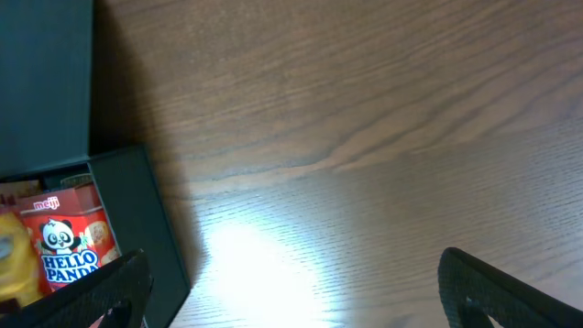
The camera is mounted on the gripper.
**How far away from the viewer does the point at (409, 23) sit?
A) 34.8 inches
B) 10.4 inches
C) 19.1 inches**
B) 10.4 inches

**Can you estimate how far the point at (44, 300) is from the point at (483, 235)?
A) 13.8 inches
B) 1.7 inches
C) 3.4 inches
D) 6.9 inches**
A) 13.8 inches

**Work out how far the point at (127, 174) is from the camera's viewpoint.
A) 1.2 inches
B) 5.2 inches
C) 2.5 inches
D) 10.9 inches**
D) 10.9 inches

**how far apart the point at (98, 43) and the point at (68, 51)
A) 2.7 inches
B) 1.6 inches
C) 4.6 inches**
B) 1.6 inches

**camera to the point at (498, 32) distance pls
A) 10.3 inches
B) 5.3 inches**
A) 10.3 inches

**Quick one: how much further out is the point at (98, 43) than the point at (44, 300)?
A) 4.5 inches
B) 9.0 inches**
B) 9.0 inches

